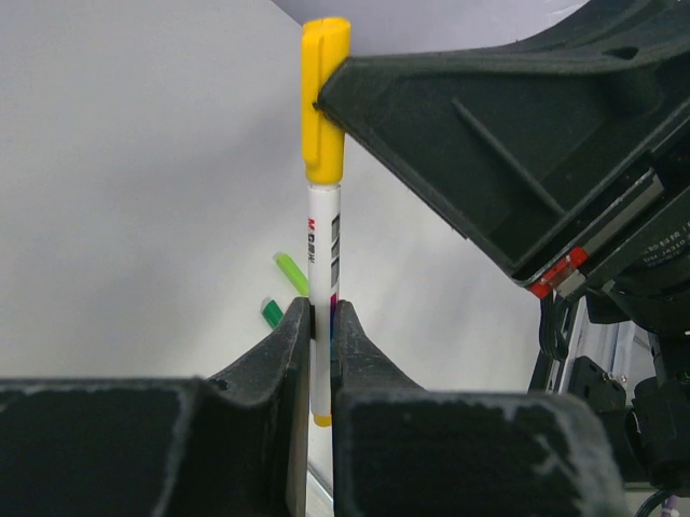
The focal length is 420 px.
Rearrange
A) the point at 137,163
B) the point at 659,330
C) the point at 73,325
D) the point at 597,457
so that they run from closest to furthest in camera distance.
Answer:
the point at 597,457 → the point at 659,330 → the point at 73,325 → the point at 137,163

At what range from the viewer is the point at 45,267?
0.30 metres

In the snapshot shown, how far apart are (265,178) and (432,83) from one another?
327mm

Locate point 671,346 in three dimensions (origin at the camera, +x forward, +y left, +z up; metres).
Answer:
(0.209, -0.164, -0.043)

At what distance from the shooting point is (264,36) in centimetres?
52.1

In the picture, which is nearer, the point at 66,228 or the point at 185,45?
the point at 66,228

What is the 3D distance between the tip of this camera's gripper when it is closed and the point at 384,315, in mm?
257

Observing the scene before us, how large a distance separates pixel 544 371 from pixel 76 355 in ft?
1.43

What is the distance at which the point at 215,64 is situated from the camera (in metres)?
0.46

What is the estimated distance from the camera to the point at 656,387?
1.139 feet

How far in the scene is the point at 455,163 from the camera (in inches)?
4.72

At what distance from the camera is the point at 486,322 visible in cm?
45.0

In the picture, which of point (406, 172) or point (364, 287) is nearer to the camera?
point (406, 172)

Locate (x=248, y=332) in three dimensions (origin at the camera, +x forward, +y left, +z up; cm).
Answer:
(33.9, 7.6, -5.7)

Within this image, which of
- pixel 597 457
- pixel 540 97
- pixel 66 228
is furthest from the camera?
pixel 66 228

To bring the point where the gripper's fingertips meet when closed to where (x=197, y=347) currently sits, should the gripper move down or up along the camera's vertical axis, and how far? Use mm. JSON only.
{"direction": "down", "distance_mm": 46}

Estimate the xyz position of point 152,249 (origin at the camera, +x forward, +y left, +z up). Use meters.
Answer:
(0.338, 0.154, 0.010)

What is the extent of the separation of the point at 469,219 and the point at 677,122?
62 mm

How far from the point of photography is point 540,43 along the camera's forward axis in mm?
125

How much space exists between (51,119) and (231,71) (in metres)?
0.19

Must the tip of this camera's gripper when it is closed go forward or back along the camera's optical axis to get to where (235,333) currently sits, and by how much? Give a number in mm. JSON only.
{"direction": "forward", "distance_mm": 185}

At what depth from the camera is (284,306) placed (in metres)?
0.36

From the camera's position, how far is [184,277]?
33.9 centimetres

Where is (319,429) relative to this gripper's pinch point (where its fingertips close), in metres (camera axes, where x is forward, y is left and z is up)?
(0.177, 0.020, -0.112)

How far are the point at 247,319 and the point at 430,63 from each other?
0.28 metres

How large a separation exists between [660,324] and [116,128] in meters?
0.42

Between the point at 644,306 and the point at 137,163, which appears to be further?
the point at 137,163
